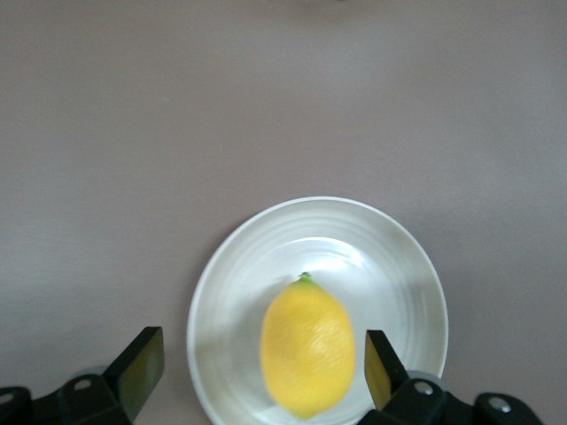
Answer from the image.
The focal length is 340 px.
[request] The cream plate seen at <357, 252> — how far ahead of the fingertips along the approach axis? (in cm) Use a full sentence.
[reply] Measured along the approach axis, the fingertips are short of the cream plate seen at <357, 252> by 11.6cm.
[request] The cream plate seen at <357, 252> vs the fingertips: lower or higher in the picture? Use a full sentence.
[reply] In the picture, the cream plate seen at <357, 252> appears higher than the fingertips.
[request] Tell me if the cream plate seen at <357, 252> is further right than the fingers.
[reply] Yep
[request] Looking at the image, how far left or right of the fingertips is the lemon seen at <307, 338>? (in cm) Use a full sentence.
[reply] The side-to-side move that centers the gripper on the lemon seen at <307, 338> is 2.3cm to the right.
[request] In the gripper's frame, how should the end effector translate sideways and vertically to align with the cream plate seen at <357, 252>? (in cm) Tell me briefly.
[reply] You'd move 6.8cm to the right and 2.3cm up.
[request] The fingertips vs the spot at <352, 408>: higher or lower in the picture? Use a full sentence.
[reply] The fingertips are higher in the picture.
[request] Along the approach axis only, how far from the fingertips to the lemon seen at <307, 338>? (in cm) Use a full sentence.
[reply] The along-axis distance from the fingertips to the lemon seen at <307, 338> works out to 4.2cm.
